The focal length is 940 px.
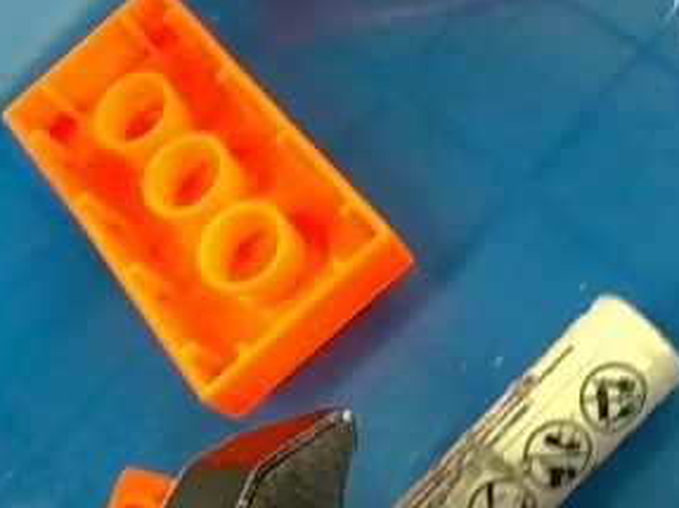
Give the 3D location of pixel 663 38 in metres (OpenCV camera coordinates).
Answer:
(0.046, -0.030, 0.130)

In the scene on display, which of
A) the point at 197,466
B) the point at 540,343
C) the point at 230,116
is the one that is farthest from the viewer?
the point at 230,116

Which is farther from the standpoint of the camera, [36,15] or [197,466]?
[36,15]

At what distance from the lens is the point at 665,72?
0.419 feet

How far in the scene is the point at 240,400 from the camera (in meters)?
0.13

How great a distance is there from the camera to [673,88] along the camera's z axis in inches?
4.96

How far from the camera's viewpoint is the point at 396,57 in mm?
146

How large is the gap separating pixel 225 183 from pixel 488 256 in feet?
0.13

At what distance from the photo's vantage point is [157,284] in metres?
0.14

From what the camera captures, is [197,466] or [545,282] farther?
[545,282]

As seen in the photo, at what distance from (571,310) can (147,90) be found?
75mm

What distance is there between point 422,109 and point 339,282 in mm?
32

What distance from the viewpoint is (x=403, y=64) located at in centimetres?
14.4

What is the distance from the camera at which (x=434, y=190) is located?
0.13 m

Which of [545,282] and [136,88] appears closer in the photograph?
[545,282]

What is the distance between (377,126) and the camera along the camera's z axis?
142mm

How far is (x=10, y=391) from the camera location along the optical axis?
15.2 centimetres

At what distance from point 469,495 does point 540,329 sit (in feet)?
0.08

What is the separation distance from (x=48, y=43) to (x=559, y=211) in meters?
0.10

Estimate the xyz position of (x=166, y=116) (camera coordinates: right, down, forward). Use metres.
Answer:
(-0.025, -0.020, 0.147)

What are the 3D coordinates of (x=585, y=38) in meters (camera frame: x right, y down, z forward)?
(0.036, -0.031, 0.135)

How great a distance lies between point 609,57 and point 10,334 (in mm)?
101

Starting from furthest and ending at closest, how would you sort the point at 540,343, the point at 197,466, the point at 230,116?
the point at 230,116 > the point at 540,343 > the point at 197,466
